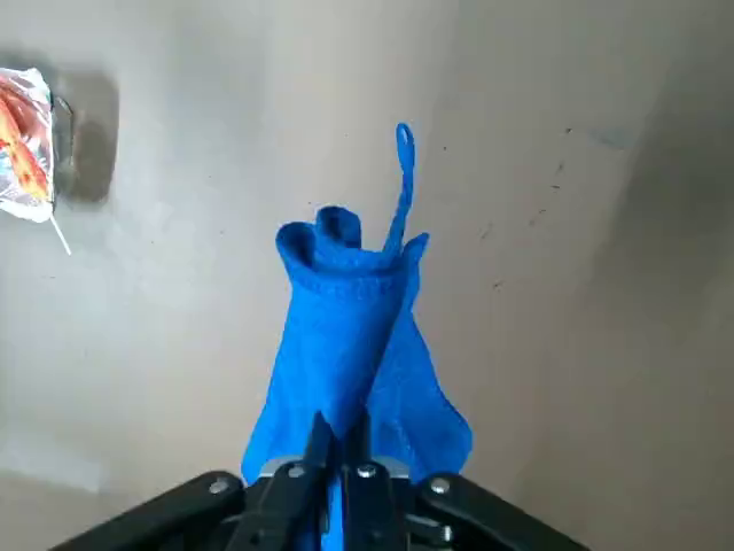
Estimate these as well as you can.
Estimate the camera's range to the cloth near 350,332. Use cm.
14.9cm
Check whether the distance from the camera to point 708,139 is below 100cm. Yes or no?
Yes
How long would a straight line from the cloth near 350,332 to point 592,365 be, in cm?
43.9cm
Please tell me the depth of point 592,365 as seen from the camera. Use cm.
49.5cm
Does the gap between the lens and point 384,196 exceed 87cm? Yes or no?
No
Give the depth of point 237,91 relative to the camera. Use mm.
466mm
